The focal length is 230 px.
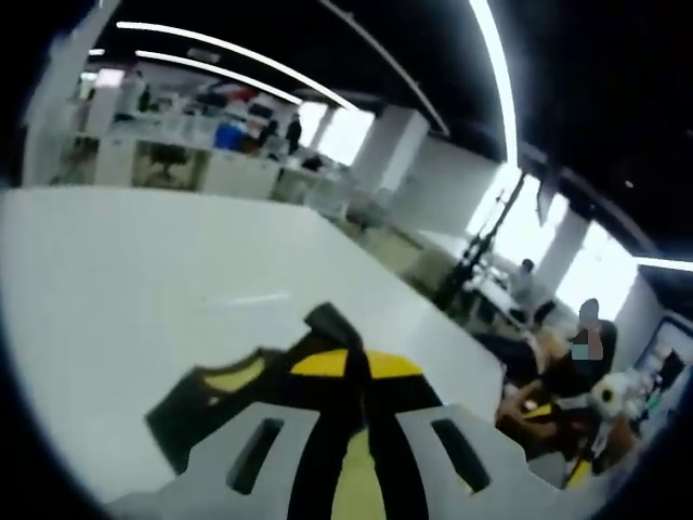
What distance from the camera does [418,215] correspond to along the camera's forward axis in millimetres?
5025

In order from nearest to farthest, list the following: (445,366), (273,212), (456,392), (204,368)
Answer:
(204,368) → (456,392) → (445,366) → (273,212)

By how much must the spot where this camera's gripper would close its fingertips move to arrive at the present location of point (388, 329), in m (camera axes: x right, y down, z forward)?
(0.089, 0.146, 0.442)

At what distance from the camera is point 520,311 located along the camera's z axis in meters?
0.699

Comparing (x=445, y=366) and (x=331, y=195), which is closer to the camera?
(x=445, y=366)

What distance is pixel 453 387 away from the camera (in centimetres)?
44.8

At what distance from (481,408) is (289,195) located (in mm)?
2529

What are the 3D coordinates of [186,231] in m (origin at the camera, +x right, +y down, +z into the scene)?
(-0.462, -0.060, 0.510)

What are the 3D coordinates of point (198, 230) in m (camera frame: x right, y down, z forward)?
(-0.445, -0.066, 0.548)

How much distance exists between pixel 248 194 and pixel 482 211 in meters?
4.369

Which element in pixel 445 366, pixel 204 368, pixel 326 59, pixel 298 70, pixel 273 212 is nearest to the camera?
pixel 204 368

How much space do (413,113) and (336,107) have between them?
267.1cm

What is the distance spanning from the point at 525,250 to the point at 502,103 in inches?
112.71

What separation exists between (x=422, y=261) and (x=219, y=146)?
241.5 centimetres

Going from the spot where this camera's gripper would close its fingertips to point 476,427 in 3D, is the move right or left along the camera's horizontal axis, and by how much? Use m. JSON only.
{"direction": "right", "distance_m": 0.038}

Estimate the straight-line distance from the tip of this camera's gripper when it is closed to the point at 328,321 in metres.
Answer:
0.018

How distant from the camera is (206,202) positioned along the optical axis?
71.0cm

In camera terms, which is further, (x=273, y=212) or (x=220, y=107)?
(x=220, y=107)

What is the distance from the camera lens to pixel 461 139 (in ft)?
14.459

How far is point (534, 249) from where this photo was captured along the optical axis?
3.460 metres

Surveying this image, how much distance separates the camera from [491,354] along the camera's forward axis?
649 millimetres

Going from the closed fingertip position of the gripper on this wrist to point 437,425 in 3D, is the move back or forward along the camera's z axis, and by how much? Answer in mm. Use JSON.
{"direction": "back", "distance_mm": 72}

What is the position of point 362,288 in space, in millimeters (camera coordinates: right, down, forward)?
(24, 108, 700)

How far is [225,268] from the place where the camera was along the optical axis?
48.0cm

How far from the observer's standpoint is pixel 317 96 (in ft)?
17.678

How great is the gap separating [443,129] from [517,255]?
121.21 inches
